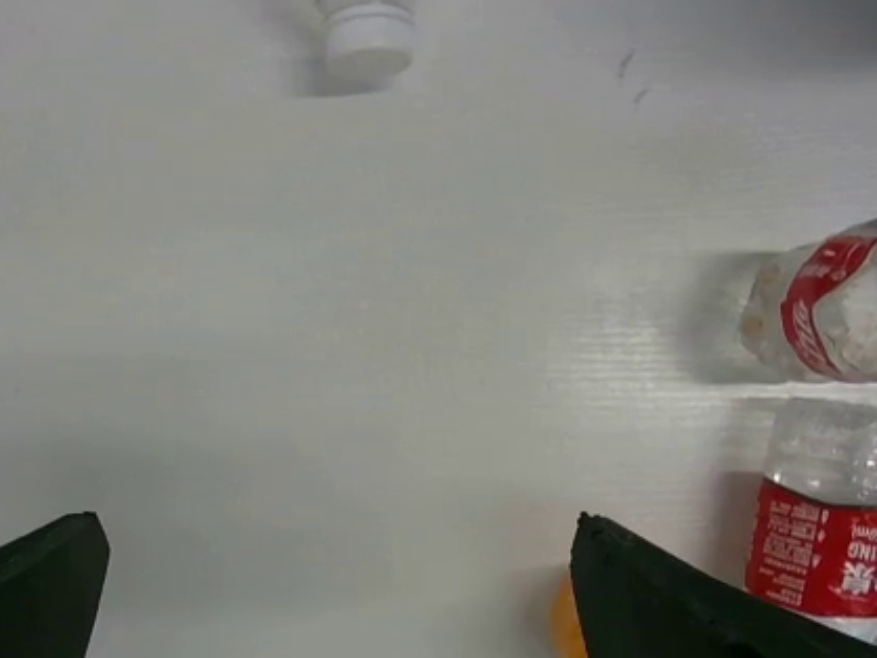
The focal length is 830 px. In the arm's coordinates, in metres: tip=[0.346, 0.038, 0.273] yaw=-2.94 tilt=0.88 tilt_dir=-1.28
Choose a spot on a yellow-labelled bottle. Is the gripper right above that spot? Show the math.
Yellow-labelled bottle: at (370, 19)
Going straight down, the gripper lands at: (409, 467)
Gap right in the image ≈ -0.012 m
Gap up in the image ≈ 0.198 m
Image right, in the arm's axes = (cos(yaw), sin(yaw)) = (cos(-2.94), sin(-2.94)) = (-0.980, -0.200)
Image up, in the arm's axes = (-sin(yaw), cos(yaw)) = (0.200, -0.980)
Move = gap right * image right + gap up * image up = -0.012 * (-0.980, -0.200) + 0.198 * (0.200, -0.980) = (0.051, -0.192) m
Target = tip + move = (0.346, 0.038) + (0.051, -0.192) = (0.397, -0.154) m
Length of the move = sqrt(0.051^2 + (-0.192)^2) = 0.199 m
Lined up (within 0.02 m)? 0.199 >= 0.02, so no
